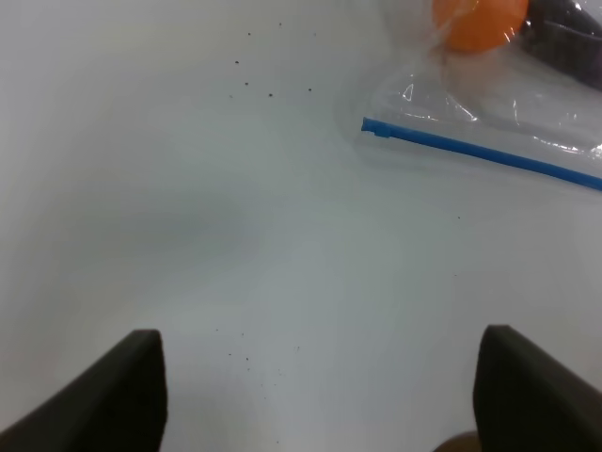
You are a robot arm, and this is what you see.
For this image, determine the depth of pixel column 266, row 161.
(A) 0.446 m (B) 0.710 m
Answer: (A)
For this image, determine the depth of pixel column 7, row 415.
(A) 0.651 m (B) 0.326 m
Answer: (B)
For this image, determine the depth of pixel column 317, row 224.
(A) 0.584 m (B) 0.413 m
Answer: (B)
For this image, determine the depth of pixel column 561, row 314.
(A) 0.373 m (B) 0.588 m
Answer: (A)
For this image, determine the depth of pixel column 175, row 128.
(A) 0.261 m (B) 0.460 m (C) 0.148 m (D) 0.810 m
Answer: (B)
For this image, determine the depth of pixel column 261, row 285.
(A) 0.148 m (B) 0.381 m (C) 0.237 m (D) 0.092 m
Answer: (B)
